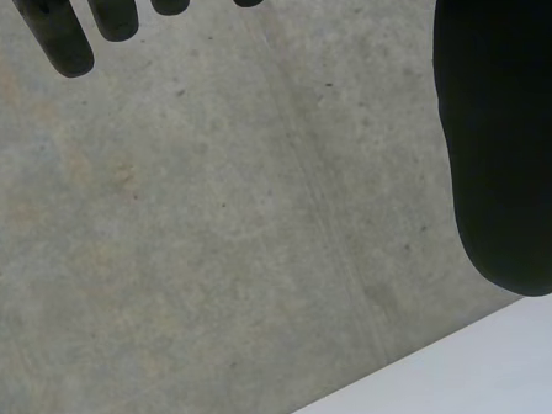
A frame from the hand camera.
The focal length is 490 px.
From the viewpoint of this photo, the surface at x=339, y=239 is 0.724m away.
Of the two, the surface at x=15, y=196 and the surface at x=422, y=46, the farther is the surface at x=422, y=46.
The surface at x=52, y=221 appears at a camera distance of 0.648m.
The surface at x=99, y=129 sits 0.657m from the camera.
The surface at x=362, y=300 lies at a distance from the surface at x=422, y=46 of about 0.401m.
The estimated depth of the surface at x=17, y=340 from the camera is 0.642m.
